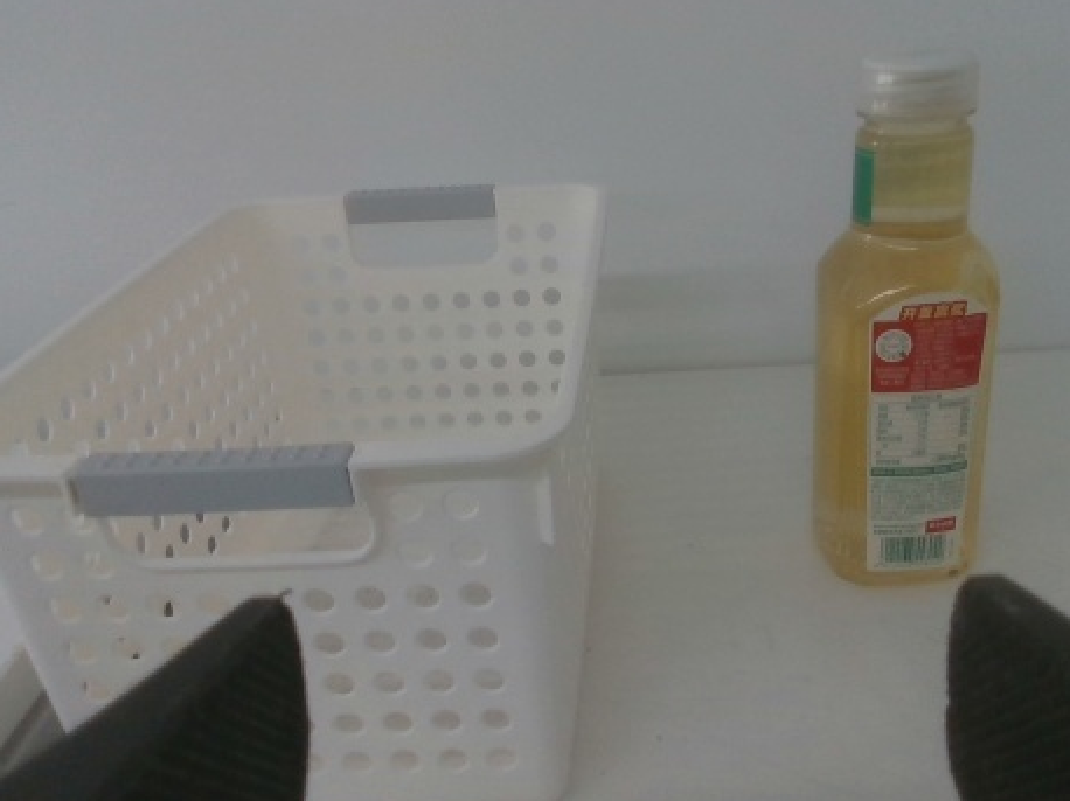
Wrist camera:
the bottle width across (m):
0.061
the bottle observed depth (m):
0.366
Euclidean distance the bottle at <907, 276> to the basket at <290, 428> (m):
0.319
the basket observed depth (m):
0.539
